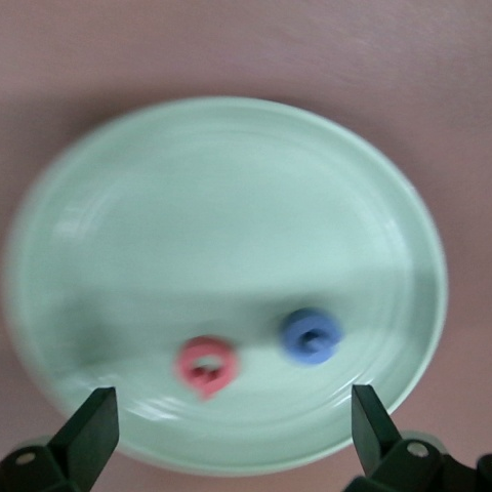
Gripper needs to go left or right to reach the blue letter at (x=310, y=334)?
right

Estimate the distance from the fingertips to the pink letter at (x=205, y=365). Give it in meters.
about 0.055 m

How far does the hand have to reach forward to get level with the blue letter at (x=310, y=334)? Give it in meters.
about 0.046 m

